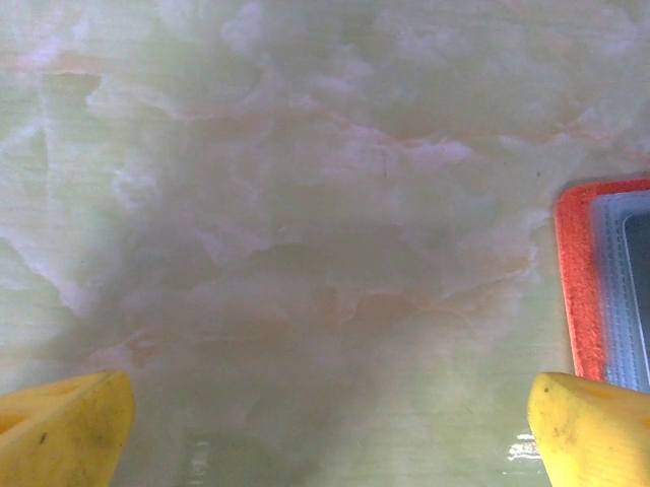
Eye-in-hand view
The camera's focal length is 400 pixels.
depth at the spot at pixel (174, 249)	10.6 centimeters.
d_depth(the spot at pixel (582, 111), the spot at pixel (113, 400))	2.4 centimeters.
point-to-point distance the spot at pixel (120, 172)–the spot at pixel (273, 415)	7.6 centimeters.
the spot at pixel (582, 111) distance from the spot at pixel (113, 400)	14.3 centimeters.
the spot at pixel (41, 295) distance to camera	10.4 centimeters.
